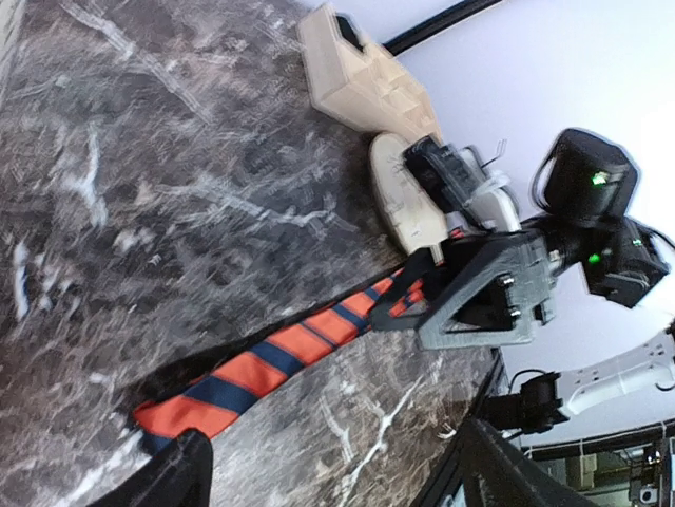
Looking at this photo, what's the depth of pixel column 363, row 37 in m? Format: JSON
Answer:
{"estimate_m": 0.484}
How far does the camera sit from pixel column 72, row 224 in m? Format: JSON
Answer:
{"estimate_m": 0.168}
Q: distance between pixel column 50, row 271 and pixel column 331, row 354 in m? Format: JSON
Answer:
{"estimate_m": 0.230}
what depth is pixel column 283, row 426 at
Measure in m. Format: JSON
Answer:
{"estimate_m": 0.244}
Camera-to-pixel column 331, row 354 range in m? Format: JSON
Answer:
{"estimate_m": 0.309}
What distance separates pixel column 102, row 118 from the camera in m? Format: JSON
Answer:
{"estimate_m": 0.195}
